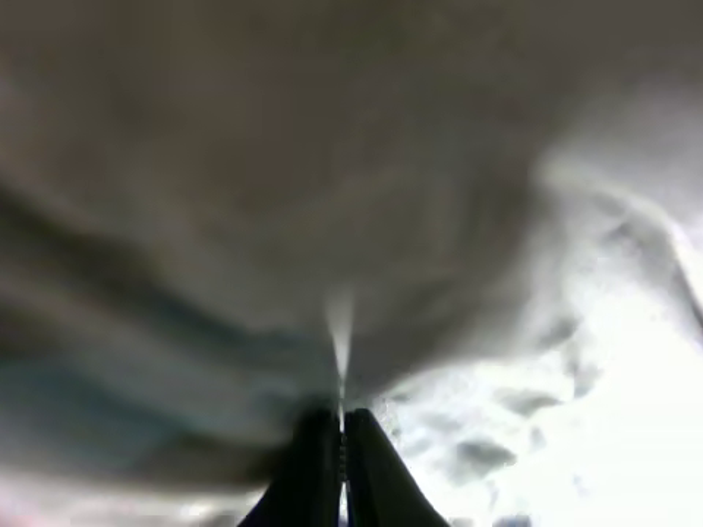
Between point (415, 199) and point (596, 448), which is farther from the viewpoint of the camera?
point (596, 448)

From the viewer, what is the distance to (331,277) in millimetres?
84

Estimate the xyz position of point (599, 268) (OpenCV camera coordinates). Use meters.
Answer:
(0.054, 0.001, 0.105)

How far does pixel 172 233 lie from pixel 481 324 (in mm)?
65

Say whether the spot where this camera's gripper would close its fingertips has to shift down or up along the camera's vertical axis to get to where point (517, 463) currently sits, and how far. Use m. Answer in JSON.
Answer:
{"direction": "down", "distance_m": 0.022}

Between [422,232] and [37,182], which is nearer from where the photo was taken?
[37,182]

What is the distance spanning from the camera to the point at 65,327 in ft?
0.239

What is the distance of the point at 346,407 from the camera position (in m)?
0.102

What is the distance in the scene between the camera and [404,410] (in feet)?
0.349

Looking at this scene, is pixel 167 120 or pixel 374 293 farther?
pixel 374 293

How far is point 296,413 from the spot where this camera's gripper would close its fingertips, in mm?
10

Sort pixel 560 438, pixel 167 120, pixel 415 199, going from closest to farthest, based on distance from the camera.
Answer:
pixel 167 120, pixel 415 199, pixel 560 438

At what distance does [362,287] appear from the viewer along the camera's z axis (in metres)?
0.088

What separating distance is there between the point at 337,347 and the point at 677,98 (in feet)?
0.246

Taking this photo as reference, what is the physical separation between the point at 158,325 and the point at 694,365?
143mm

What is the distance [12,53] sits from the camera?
49 mm

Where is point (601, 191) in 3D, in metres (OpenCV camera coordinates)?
(0.048, -0.014, 0.093)

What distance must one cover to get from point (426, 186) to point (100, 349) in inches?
2.38

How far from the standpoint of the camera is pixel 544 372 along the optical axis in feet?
0.381

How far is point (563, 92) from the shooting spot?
0.076 metres

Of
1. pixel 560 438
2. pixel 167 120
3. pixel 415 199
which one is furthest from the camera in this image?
pixel 560 438

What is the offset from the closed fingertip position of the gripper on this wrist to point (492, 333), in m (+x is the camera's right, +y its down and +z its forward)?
(0.034, -0.019, 0.010)

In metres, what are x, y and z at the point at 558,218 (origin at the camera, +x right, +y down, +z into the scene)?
(0.040, -0.009, 0.094)

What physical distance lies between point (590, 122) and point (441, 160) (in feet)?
0.090

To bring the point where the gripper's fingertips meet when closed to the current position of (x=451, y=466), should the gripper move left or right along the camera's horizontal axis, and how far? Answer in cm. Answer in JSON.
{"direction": "right", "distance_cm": 2.9}

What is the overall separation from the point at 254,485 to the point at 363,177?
70 millimetres

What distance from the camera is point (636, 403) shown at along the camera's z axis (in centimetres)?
13.8
